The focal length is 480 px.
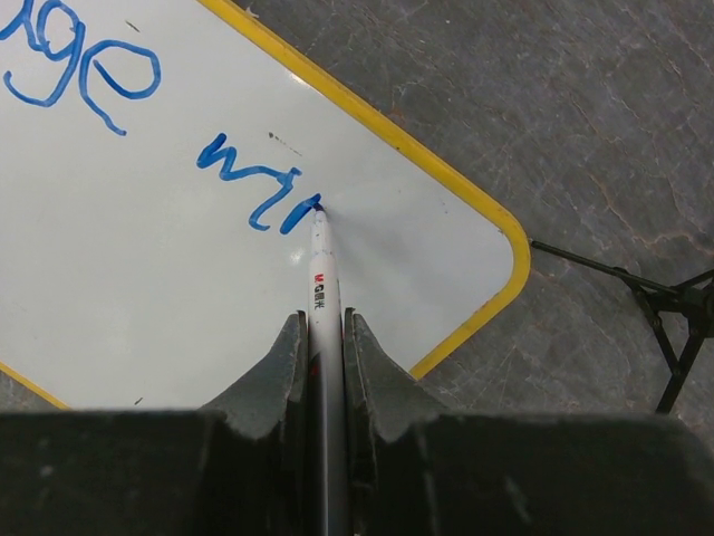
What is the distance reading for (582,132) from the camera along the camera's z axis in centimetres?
40.3

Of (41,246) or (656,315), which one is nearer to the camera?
(41,246)

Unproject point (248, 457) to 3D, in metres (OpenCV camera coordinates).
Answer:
(-0.010, 0.017, 0.044)

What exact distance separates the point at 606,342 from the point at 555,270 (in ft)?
0.242

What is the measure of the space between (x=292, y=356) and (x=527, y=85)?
36.8 cm

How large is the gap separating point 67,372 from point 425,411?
0.283 metres

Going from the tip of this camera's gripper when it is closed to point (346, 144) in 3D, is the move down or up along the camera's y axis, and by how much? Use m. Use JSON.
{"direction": "up", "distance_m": 0.061}

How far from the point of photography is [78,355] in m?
0.274

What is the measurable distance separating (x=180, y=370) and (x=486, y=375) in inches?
9.37

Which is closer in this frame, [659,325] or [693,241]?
[659,325]

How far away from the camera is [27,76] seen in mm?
188

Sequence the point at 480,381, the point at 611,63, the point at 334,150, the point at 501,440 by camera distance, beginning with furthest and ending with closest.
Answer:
the point at 611,63 → the point at 480,381 → the point at 334,150 → the point at 501,440

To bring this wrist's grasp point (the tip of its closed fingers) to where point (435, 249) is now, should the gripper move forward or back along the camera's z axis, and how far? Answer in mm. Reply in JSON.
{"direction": "forward", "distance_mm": 35}

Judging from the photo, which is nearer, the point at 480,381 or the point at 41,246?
the point at 41,246

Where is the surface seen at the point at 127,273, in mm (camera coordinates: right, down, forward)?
(-112, 3, 230)

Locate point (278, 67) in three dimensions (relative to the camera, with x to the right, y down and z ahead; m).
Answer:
(-0.027, -0.069, 0.165)

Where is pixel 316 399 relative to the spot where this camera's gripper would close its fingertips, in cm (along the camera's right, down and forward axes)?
(0.0, 1.1, -4.4)

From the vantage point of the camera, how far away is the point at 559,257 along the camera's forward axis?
39.7 centimetres

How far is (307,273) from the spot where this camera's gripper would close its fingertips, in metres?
0.057

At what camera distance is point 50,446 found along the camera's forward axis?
31mm

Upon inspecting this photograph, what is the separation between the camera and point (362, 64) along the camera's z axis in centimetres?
37.3

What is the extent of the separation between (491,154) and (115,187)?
11.26 inches

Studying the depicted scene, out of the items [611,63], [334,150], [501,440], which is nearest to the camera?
[501,440]

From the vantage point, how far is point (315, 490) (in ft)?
0.287

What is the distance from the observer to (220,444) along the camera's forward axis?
4.0cm

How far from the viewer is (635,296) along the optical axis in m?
0.400

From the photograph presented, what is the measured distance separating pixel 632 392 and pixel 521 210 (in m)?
0.177
